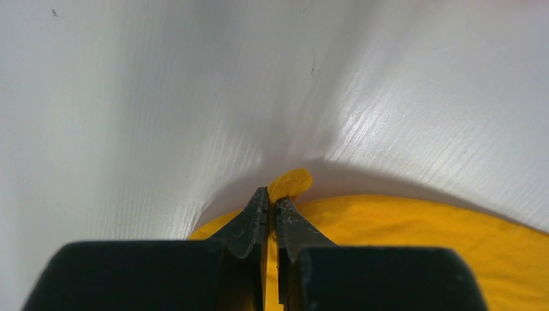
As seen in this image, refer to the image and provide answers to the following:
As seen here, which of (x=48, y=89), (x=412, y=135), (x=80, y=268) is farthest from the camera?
(x=48, y=89)

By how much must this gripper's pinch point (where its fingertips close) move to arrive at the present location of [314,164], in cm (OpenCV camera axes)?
(2.9, -1.3, 1.9)

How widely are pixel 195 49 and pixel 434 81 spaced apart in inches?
4.93

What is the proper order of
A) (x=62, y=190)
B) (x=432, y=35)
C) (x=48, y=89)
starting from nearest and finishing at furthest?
(x=432, y=35)
(x=48, y=89)
(x=62, y=190)

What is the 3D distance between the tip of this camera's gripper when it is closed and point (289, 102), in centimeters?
4.9

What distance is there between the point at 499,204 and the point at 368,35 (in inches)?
4.95

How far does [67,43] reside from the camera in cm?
16.2

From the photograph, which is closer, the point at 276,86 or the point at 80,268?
the point at 80,268

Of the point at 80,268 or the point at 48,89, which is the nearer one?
the point at 80,268

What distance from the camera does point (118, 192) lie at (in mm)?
204

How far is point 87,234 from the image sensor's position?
0.230 metres

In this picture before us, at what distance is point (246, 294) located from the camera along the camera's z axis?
0.057 m

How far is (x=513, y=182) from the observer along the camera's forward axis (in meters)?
0.154

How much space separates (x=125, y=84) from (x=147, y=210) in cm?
9.2

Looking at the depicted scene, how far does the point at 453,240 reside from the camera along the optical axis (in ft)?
0.539

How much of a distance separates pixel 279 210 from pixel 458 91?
0.110 metres

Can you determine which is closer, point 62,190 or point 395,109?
point 395,109

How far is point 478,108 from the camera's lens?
5.53 inches

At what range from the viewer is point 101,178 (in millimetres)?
201

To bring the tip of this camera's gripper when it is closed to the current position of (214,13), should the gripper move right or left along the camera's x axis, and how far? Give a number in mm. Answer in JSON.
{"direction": "left", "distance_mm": 26}

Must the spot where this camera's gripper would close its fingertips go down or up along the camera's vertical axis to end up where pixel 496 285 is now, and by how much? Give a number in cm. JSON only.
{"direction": "down", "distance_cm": 6.3}

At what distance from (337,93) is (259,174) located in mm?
69

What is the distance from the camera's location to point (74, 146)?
0.192 meters

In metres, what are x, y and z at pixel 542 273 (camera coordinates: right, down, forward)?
(0.164, 0.072, 0.164)

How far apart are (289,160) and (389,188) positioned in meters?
0.063

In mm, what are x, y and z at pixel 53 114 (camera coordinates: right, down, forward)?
(-143, -26, 184)

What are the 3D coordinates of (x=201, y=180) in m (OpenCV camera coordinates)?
(-0.046, 0.017, 0.187)
